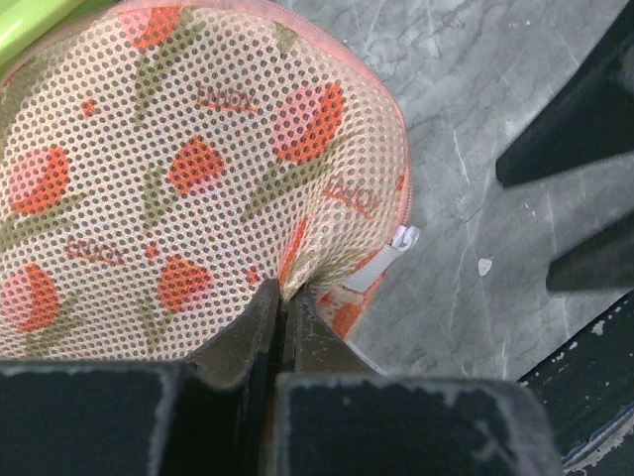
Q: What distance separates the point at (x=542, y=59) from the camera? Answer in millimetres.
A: Roughly 247 millimetres.
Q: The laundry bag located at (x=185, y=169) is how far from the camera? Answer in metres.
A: Around 0.147 metres.
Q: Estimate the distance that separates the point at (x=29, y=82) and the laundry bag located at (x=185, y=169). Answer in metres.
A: I'd say 0.061 metres.
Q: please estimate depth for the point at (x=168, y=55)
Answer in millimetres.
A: It's 139 millimetres away.
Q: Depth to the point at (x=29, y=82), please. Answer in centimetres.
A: Maybe 14.3 centimetres.
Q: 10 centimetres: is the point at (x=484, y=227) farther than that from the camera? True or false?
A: True.
